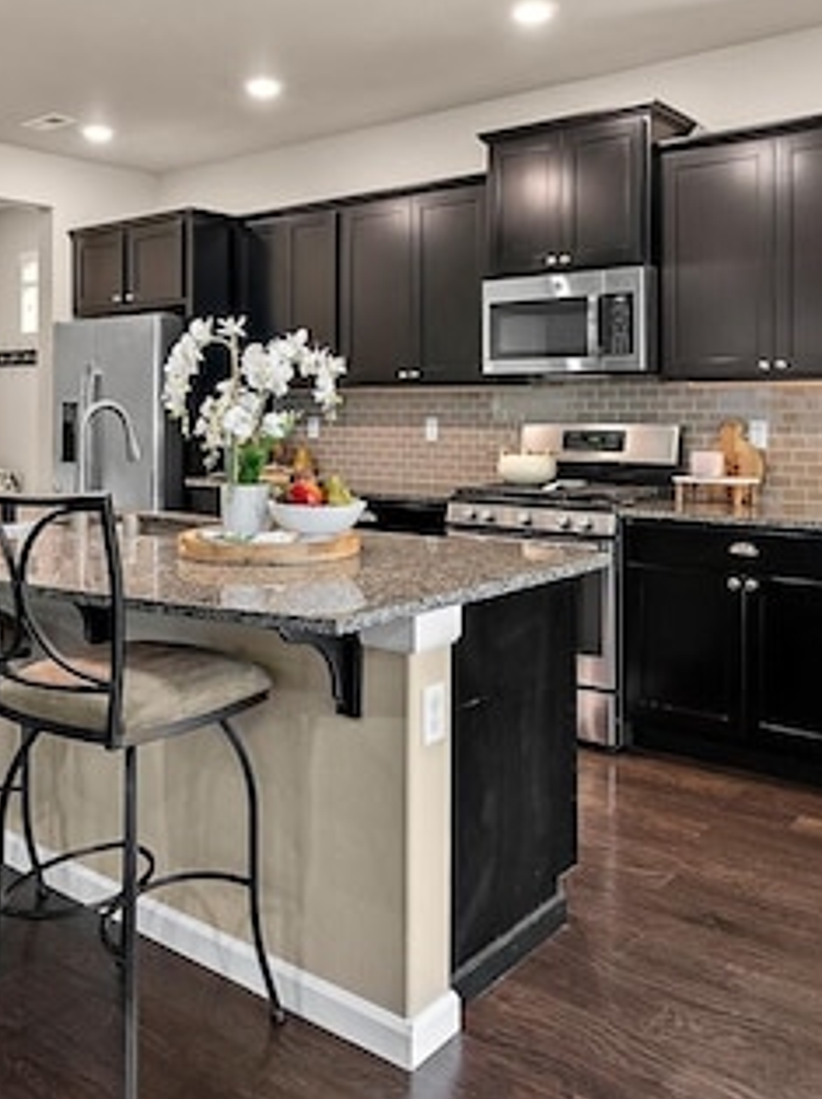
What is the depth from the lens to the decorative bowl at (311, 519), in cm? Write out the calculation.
Edges: (270, 515), (365, 514)
True size parallel to the image plane ≈ 23.3 cm
Size in the image = √((365 − 270)² + (515 − 514)²) = 95 px
Focal length ≈ 1100 px
Depth = focal length × true size / size in the image = 1100 × 23.3 / 95 = 269.8 cm
